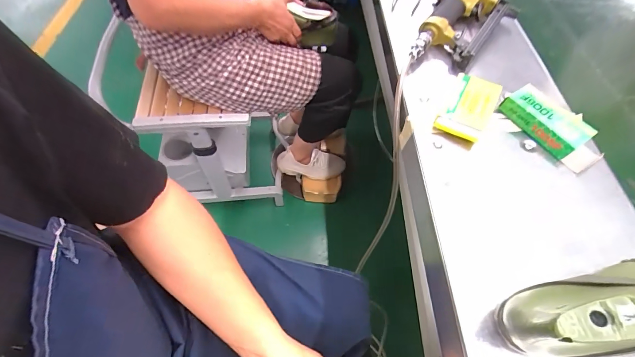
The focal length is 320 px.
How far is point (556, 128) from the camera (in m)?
0.405
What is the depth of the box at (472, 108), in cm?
44.6
